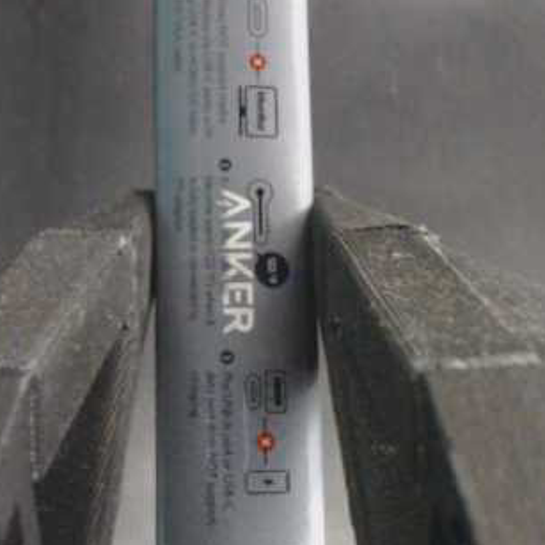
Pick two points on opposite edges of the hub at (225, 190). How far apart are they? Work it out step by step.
True size ~ 2.2 cm
Edge pixels: (157, 190), (313, 190)
Size in the image = 313 - 157 = 156 px
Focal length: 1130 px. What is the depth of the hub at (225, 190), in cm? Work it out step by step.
Distance from the camera = focal length * true size / size in the image = 1130 * 2.2 / 156 = 15.9 cm
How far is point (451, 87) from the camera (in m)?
0.25
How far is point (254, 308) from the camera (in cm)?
15.4
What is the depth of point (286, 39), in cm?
15.7
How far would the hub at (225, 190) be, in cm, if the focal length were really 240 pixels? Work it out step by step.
Distance from the camera = focal length * true size / size in the image = 240 * 2.2 / 156 = 3.4 cm
